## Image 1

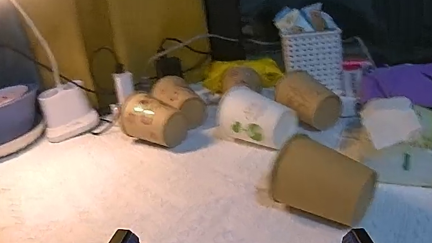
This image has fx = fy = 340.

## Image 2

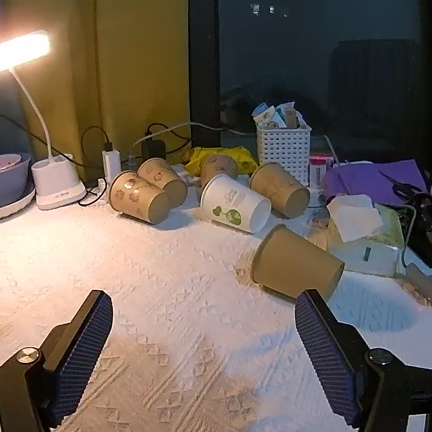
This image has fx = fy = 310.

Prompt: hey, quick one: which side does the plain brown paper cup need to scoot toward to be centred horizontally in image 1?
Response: Left.

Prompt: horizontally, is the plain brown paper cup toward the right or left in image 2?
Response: Right.

